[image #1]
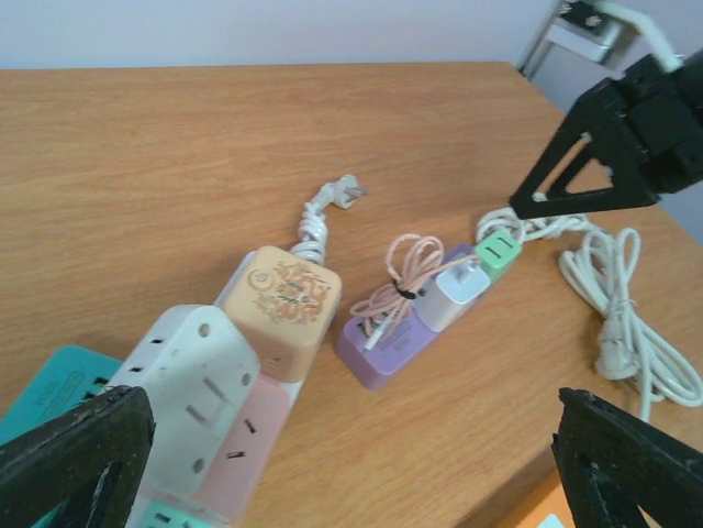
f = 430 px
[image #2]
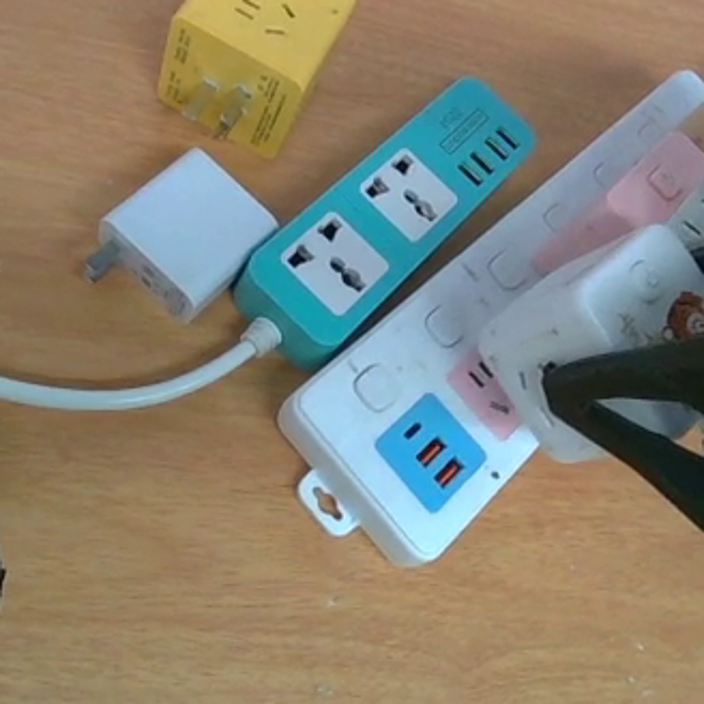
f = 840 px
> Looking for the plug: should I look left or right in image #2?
left
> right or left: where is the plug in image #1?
right
